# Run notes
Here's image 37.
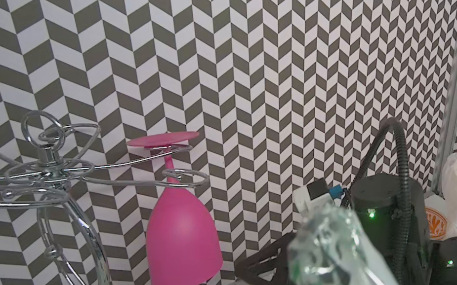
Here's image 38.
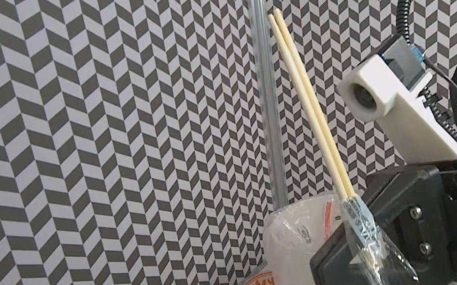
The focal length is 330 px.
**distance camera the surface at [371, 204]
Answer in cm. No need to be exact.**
~18 cm.

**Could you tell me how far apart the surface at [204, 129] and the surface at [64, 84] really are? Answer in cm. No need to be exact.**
~25 cm.

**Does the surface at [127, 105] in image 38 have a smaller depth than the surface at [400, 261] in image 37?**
No.

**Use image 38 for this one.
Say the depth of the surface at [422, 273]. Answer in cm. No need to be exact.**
~17 cm.

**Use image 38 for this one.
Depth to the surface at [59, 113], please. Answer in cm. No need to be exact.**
~56 cm.

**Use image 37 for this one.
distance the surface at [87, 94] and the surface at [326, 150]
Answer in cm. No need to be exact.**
~38 cm.

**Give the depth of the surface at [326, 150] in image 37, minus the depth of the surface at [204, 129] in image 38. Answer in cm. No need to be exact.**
-11 cm.

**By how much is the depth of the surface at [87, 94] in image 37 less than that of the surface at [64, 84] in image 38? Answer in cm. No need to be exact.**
9 cm.

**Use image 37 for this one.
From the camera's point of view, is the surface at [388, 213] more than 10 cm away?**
Yes.

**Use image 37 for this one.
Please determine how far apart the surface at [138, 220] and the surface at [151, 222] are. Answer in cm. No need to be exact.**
~11 cm.

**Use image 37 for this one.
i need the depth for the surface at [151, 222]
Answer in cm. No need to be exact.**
~45 cm.

